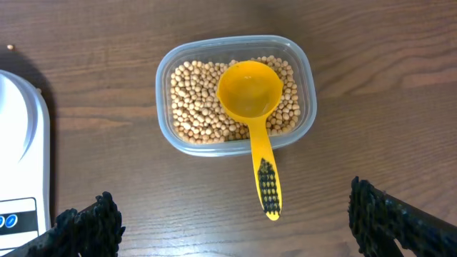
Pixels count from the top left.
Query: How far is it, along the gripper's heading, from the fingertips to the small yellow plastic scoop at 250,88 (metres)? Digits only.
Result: 0.175
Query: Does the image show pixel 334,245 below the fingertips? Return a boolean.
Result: True
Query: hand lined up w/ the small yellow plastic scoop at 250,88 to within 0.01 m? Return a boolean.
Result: False
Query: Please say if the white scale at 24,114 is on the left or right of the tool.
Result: left
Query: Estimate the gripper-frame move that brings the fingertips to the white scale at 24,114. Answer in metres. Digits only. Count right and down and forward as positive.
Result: -0.232, 0.024, 0.171
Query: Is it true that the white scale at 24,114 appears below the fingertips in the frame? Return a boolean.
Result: False
